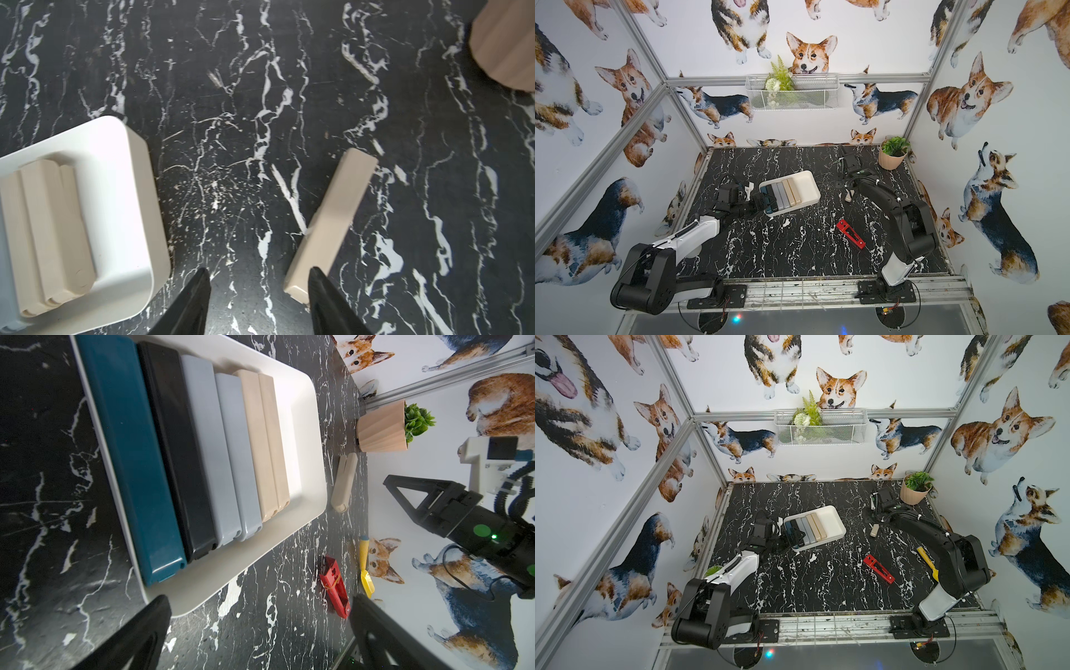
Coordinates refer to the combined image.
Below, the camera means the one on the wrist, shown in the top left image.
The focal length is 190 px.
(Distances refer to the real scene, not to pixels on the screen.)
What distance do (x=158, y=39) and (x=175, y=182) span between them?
0.190m

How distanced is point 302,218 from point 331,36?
8.33 inches

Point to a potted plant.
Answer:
[503, 43]

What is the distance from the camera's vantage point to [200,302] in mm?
73

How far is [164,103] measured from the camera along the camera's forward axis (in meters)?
0.242

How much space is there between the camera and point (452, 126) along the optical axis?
203 mm

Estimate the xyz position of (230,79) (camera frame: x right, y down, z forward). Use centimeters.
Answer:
(-4.0, -10.6, 23.8)

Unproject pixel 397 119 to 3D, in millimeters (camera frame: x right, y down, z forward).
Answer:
(152, -52, 210)

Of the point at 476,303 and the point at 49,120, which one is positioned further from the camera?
the point at 49,120

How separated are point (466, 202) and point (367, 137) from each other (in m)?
0.112

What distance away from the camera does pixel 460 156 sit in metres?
0.198

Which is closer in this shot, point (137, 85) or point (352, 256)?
point (352, 256)

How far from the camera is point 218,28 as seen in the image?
0.829ft

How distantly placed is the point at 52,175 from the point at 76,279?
0.346 feet

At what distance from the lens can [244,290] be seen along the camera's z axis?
198mm

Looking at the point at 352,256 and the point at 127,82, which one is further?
the point at 127,82

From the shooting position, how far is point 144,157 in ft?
0.720

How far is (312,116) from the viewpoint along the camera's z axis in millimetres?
220
